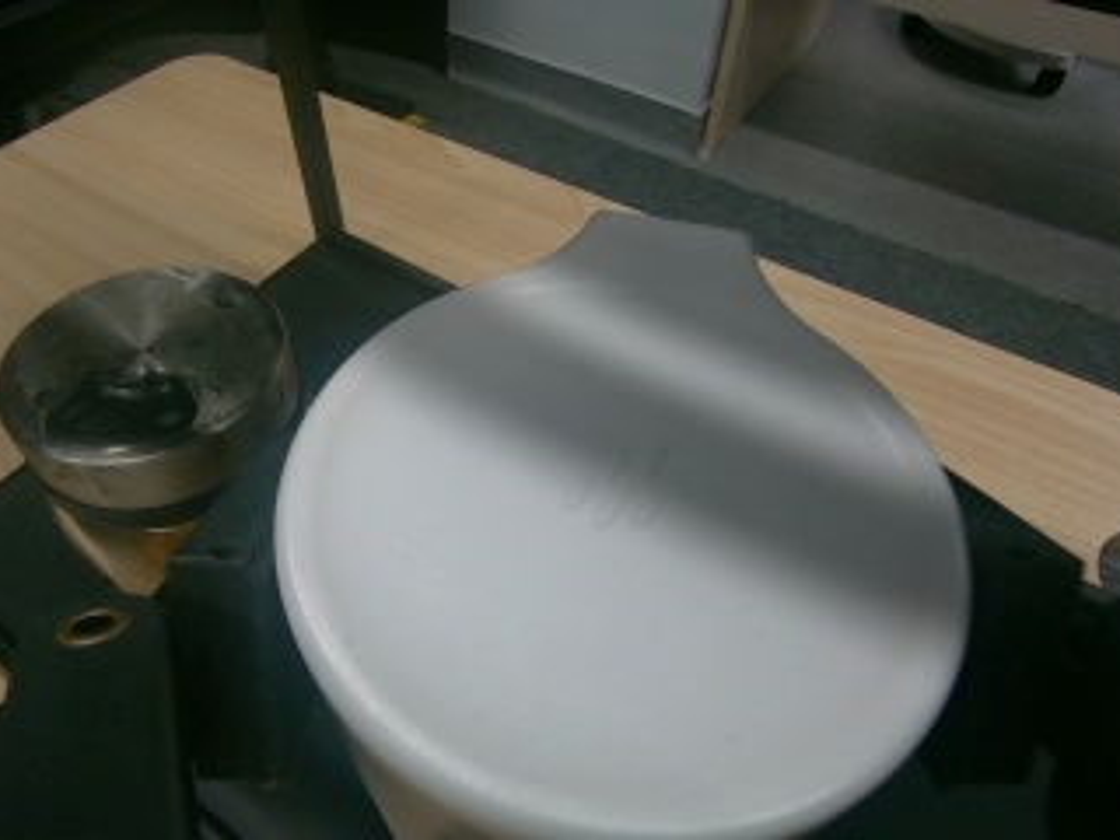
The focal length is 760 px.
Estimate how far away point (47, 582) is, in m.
0.245
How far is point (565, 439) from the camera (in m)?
0.079
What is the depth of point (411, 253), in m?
0.367
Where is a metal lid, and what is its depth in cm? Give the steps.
Position in the image: (145, 383)
Edge pixels: (46, 483), (244, 285)
Span in pixels = √((244 − 46)² + (483 − 285)²) = 280 px
Actual span ≈ 5.4 cm
Distance = focal length × actual span ÷ span in pixels = 760 × 5.4 ÷ 280 = 14.7 cm
